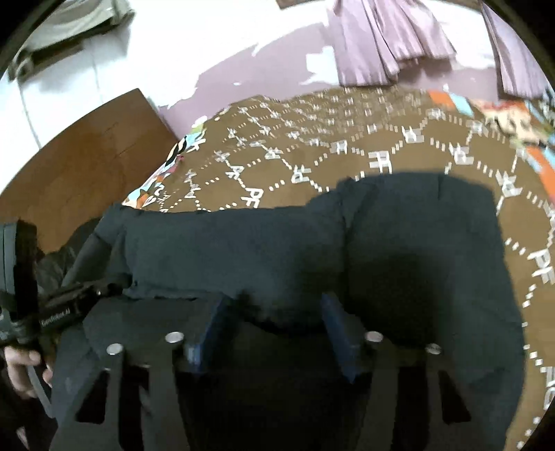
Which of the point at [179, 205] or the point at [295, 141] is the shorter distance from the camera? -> the point at [179, 205]
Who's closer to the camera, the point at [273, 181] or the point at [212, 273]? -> the point at [212, 273]
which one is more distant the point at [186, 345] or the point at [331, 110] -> the point at [331, 110]
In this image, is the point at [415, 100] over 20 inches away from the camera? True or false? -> false
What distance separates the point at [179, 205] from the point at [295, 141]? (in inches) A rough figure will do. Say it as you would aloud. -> nine inches
